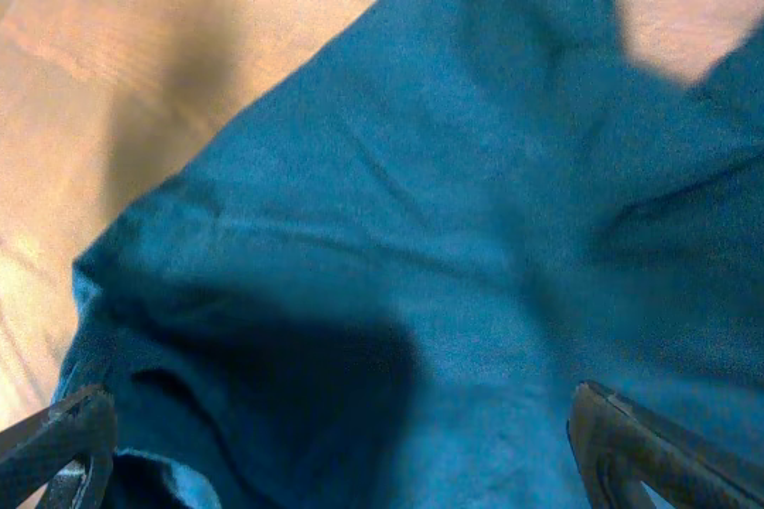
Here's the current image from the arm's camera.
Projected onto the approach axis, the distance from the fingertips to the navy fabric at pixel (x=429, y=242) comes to 16.2 centimetres.
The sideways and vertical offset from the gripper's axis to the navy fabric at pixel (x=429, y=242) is 4.9 centimetres right and 2.9 centimetres down.
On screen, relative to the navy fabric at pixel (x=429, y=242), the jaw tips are lower.
